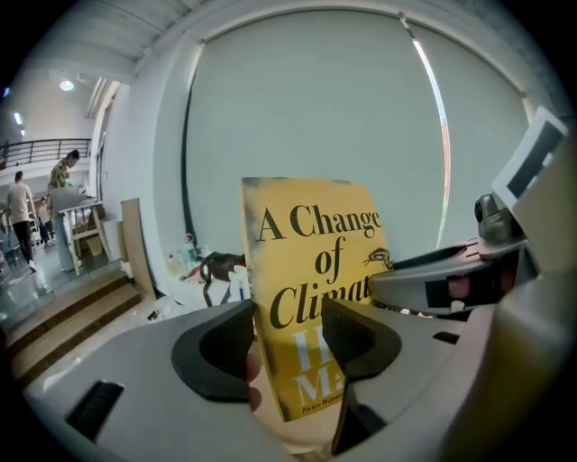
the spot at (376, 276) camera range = 109 mm.
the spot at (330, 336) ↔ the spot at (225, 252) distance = 989 mm.
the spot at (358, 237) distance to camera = 126 mm.
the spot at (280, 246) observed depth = 104 mm.
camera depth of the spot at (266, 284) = 96 mm.
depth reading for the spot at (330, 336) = 75 mm.
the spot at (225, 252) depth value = 938 mm.
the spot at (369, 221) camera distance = 143 mm.
